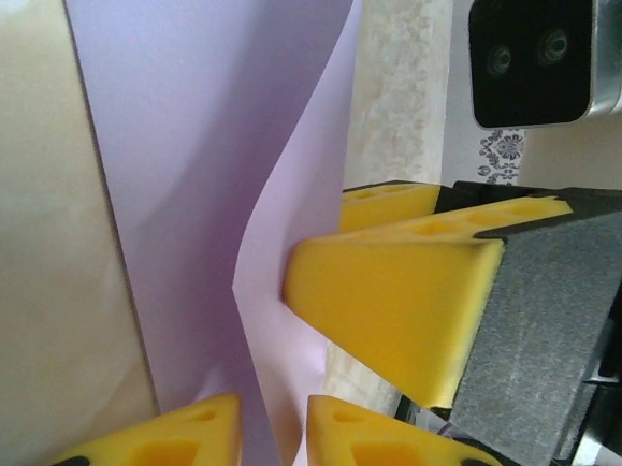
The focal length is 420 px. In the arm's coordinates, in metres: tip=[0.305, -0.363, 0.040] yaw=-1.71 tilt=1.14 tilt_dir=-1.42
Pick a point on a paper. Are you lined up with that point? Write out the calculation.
Paper: pixel (200, 86)
Spot straight below the gripper: (193, 393)
Offset right in the image ≈ 0.003 m
Offset up in the image ≈ 0.071 m
Image right, in the arm's axes = (cos(yaw), sin(yaw)) = (cos(-1.71), sin(-1.71)) = (-0.139, -0.990)
Image up, in the arm's axes = (-sin(yaw), cos(yaw)) = (0.990, -0.139)
Move = offset right · image right + offset up · image up = 0.003 · (-0.139, -0.990) + 0.071 · (0.990, -0.139) = (0.070, -0.013) m
Goal = tip + move = (0.305, -0.363) + (0.070, -0.013) = (0.375, -0.376) m
Length of the move = √(0.070² + (-0.013)²) = 0.071 m
Lined up (within 0.02 m)? 0.071 ≥ 0.02, so no
